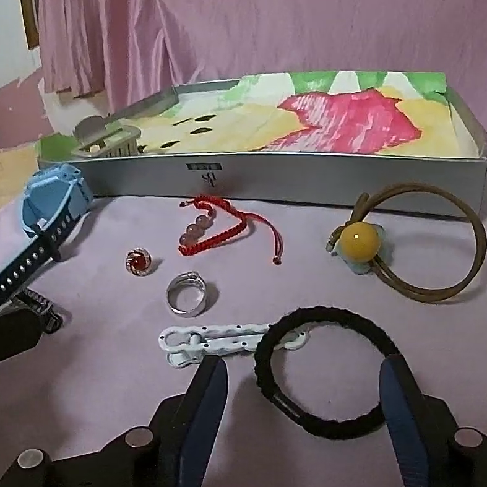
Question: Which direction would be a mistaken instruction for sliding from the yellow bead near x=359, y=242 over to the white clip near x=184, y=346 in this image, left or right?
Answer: Right

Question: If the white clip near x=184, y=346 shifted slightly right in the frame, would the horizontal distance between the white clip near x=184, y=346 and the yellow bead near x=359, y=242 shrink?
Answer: Yes

